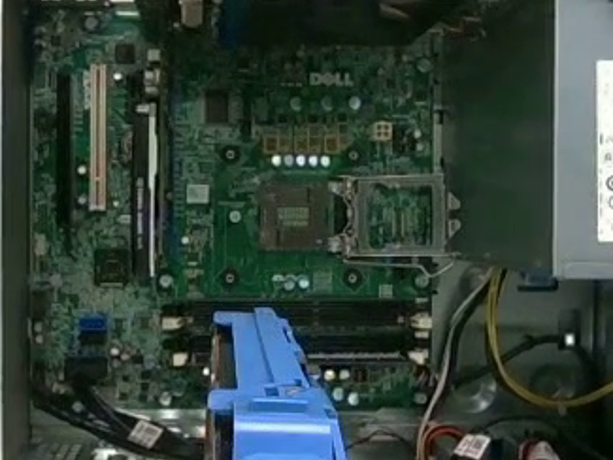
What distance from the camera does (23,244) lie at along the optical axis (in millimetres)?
408

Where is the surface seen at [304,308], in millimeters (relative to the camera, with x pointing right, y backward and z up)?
(-2, -456, -47)

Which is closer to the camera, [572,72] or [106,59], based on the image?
[572,72]

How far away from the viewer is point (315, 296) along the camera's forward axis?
0.462 meters

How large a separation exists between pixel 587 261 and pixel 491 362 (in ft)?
0.437

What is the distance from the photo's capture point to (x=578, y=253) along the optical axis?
335mm

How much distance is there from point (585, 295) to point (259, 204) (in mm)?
217

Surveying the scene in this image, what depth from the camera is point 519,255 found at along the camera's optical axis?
366 mm

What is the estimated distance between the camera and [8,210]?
316 mm

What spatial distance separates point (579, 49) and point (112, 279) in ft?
0.918

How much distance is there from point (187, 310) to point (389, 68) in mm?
191

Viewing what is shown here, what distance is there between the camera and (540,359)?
492mm

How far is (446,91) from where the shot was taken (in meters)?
0.470

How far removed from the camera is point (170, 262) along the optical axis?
44.9cm

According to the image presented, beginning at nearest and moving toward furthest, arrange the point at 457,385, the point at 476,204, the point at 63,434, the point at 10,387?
the point at 10,387 < the point at 476,204 < the point at 63,434 < the point at 457,385

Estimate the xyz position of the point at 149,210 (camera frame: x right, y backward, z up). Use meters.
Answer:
(-0.080, -0.377, 0.010)

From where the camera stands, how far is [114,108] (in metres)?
0.437

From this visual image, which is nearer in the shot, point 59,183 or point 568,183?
point 568,183

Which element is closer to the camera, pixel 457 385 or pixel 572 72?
pixel 572 72

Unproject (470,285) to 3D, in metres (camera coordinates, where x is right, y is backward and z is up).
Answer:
(0.101, -0.484, -0.035)

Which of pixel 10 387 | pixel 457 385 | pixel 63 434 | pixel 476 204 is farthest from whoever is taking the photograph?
pixel 457 385

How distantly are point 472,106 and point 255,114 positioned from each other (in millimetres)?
126

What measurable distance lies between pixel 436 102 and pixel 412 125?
0.070ft
